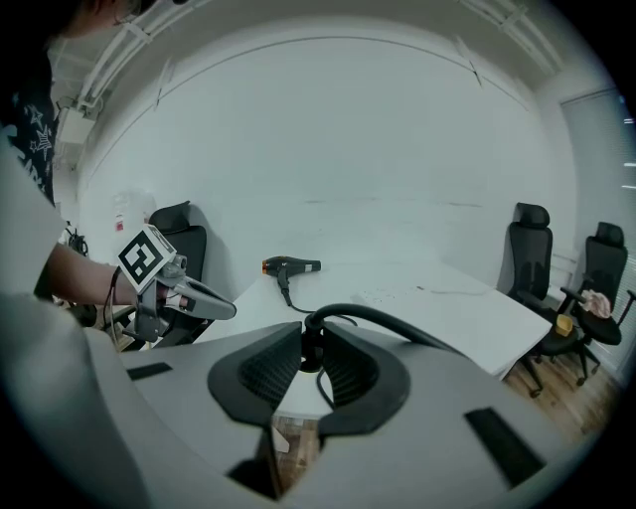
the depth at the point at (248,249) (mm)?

738 mm

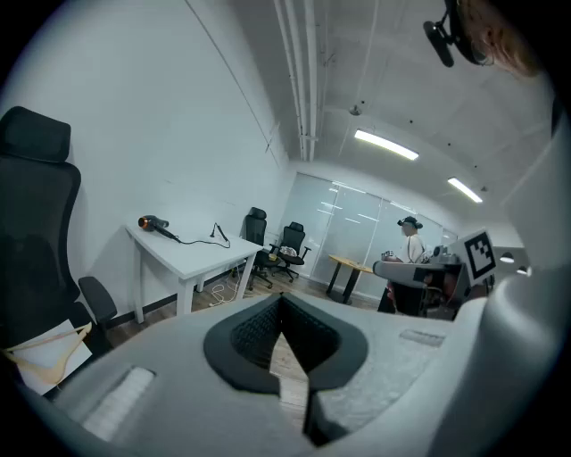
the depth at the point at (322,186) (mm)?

3184 mm

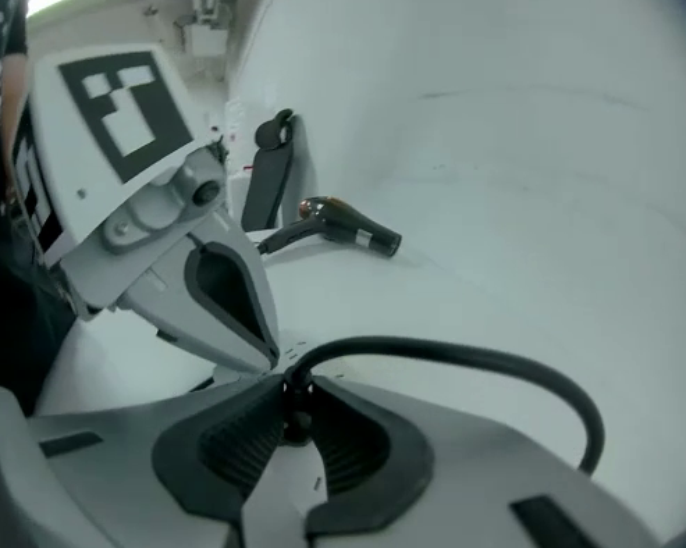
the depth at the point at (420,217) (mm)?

408 mm

